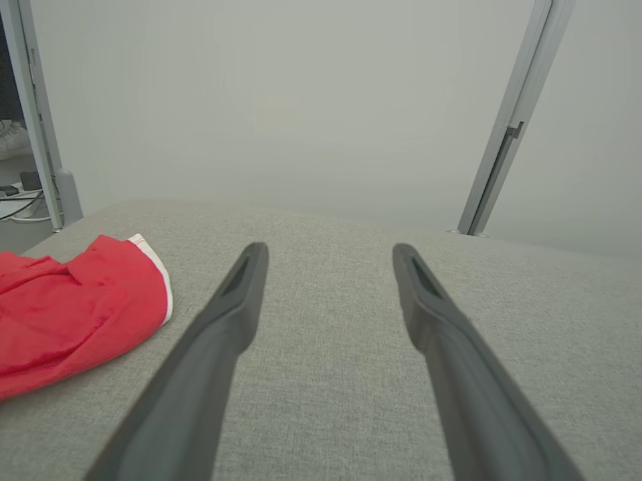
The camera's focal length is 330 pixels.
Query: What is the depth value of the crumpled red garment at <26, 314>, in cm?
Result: 23.7cm.
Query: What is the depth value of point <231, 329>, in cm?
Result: 7.6cm.
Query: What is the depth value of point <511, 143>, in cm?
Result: 66.1cm.
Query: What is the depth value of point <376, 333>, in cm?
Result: 26.8cm.
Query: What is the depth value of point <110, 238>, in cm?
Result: 33.7cm.
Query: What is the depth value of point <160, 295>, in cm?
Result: 26.9cm.
